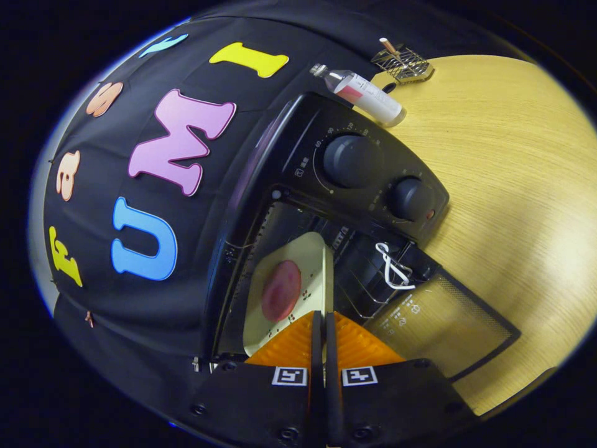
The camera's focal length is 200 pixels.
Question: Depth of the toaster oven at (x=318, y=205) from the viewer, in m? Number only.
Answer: 0.118

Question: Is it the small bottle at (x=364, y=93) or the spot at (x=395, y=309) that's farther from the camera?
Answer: small bottle at (x=364, y=93)

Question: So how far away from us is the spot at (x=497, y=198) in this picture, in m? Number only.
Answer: 0.127

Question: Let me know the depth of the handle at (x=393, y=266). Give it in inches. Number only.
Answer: 6.5

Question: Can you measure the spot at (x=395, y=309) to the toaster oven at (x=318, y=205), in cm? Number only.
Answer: 18.3

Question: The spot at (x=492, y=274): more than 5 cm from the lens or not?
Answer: Yes

